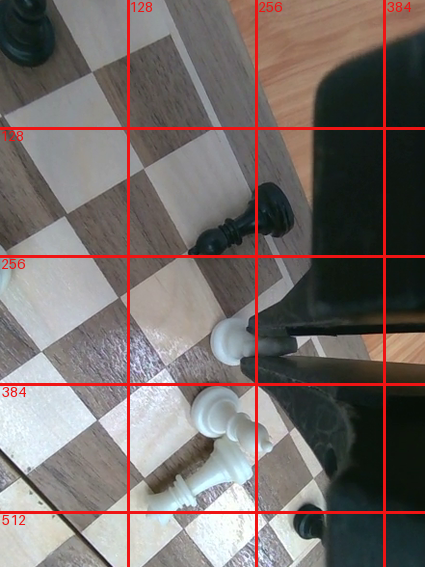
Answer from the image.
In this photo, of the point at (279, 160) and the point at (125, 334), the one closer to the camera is the point at (125, 334).
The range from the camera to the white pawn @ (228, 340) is 6.1 inches.
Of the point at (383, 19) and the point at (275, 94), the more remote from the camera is the point at (275, 94).
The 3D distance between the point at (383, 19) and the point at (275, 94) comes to 6.6 inches.
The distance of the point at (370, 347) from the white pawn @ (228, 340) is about 4.5 inches.
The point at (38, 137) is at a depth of 4.9 inches.
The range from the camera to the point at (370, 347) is 9.1 inches.
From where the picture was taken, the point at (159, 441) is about 5.8 inches away.
